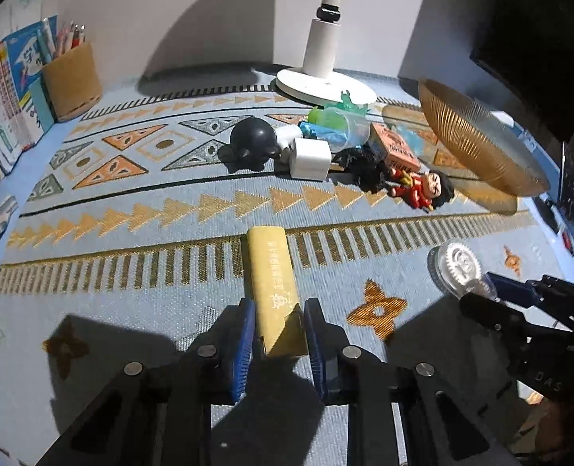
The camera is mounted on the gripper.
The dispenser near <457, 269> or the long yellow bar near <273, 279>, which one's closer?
The long yellow bar is closer to the camera.
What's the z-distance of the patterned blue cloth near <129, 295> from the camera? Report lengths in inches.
The camera is 4.7 inches from the patterned blue cloth near <129, 295>.
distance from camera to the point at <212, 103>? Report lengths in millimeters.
It's about 269 millimeters away.
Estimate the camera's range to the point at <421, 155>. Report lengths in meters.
0.263 meters.
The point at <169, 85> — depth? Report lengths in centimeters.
30.7 centimeters, roughly.
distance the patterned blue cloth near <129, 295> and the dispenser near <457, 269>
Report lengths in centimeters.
~22.5 centimeters
